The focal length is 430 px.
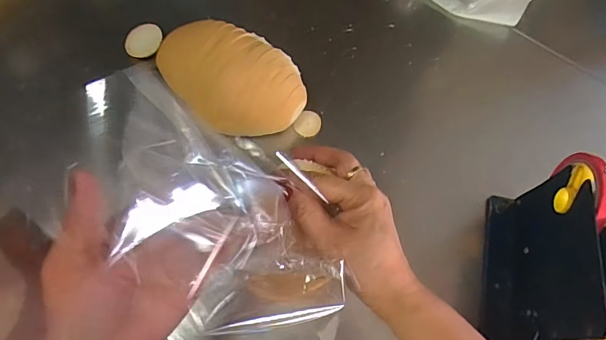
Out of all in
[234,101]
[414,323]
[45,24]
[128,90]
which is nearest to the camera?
[128,90]

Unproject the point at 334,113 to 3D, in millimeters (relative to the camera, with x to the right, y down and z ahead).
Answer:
(41, -72, 547)

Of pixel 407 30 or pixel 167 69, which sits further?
pixel 407 30

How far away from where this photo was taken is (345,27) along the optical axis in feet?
1.971

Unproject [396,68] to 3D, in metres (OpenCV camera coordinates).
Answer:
(0.125, -0.137, 0.577)

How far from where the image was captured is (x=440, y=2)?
62.0 cm

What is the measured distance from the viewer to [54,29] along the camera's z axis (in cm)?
103.9

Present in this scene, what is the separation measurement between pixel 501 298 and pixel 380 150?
0.696 ft

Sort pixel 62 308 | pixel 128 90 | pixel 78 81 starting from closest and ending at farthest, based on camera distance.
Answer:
1. pixel 128 90
2. pixel 62 308
3. pixel 78 81

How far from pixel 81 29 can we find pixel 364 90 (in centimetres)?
88.6

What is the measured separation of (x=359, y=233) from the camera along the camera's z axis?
0.961 feet

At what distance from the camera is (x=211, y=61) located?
0.476 metres

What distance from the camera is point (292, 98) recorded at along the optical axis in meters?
0.501

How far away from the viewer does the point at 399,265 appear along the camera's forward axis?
0.297m

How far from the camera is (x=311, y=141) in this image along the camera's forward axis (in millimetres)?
532

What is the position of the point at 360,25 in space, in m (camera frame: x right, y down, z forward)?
(0.081, -0.204, 0.604)

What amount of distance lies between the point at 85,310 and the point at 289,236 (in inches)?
5.12

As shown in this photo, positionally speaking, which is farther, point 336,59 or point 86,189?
point 336,59

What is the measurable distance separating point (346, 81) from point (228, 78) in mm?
171

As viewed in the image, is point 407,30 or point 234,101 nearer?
point 234,101

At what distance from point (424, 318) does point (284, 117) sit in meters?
0.293

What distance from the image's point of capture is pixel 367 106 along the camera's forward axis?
1.821 ft

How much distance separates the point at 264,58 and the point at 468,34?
0.315 meters
